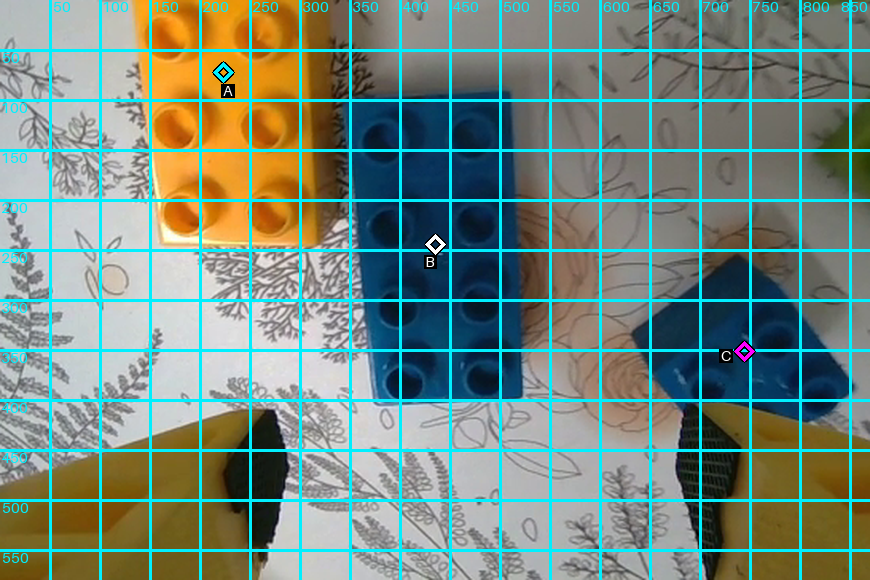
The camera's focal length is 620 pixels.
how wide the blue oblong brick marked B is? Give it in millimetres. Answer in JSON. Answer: {"answer_mm": 31}
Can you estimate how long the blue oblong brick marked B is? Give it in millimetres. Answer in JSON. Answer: {"answer_mm": 63}
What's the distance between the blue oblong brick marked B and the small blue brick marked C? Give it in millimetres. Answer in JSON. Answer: {"answer_mm": 66}
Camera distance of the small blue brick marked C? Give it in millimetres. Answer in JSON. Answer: {"answer_mm": 125}
